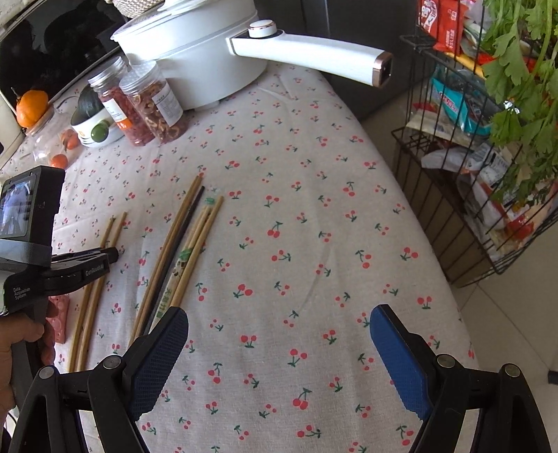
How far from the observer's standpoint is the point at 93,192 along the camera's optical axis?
0.334 meters

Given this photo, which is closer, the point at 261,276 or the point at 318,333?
the point at 318,333

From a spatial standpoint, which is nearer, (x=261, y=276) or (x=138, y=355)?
(x=138, y=355)

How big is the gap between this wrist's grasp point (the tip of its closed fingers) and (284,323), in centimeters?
8.5

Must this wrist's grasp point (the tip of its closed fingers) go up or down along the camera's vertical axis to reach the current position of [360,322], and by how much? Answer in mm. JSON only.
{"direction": "down", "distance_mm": 34}

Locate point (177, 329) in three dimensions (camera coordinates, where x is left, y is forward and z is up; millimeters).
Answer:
(45, 100, -41)

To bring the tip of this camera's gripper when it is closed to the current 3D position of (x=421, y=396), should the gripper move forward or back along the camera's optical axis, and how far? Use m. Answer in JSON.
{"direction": "back", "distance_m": 0.071}

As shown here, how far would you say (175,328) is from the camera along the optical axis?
3.89 inches

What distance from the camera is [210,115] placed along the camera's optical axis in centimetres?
36.1

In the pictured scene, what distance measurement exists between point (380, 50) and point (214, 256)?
0.899ft

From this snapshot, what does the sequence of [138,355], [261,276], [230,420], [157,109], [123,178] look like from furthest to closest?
[123,178] → [157,109] → [261,276] → [230,420] → [138,355]

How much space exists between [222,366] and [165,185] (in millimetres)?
231

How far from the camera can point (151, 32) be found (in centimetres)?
22.5

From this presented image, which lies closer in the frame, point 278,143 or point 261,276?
point 261,276

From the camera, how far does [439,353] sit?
0.539 ft

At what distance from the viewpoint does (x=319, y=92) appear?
343 millimetres

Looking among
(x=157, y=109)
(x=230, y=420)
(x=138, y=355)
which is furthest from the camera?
(x=157, y=109)

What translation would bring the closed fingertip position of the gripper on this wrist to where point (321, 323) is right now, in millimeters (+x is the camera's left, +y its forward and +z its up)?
(-32, 71, -36)

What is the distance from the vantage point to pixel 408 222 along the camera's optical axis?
0.225m

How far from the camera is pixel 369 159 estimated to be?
271mm

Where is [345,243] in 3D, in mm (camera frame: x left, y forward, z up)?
(-59, 230, -8)

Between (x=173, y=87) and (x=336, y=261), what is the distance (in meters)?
0.323

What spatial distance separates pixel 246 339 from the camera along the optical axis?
0.205 metres

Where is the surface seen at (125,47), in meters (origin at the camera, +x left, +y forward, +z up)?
(0.223, 0.247, 0.270)

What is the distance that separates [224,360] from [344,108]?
0.342 m

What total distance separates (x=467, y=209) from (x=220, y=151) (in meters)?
0.370

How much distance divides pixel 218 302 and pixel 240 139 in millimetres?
210
